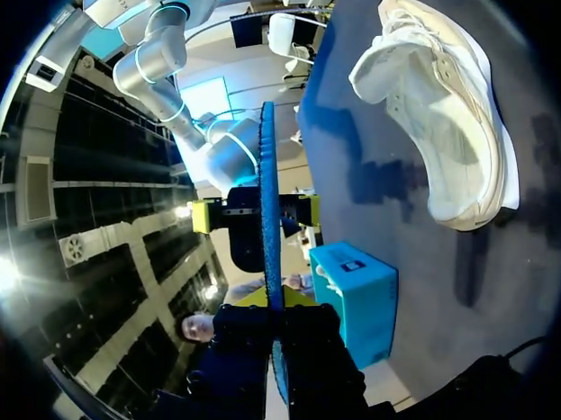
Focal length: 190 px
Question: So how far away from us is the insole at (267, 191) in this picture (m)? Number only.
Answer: 0.08

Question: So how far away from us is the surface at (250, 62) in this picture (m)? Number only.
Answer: 1.90

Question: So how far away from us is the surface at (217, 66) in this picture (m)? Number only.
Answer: 1.86

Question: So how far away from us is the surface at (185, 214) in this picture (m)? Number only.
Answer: 5.16

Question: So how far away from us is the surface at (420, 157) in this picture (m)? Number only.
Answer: 0.23

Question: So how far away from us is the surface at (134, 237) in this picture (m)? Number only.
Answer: 3.25

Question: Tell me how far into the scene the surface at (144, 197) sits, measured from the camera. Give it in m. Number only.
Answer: 3.71

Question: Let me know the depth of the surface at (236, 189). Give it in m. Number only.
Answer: 0.23

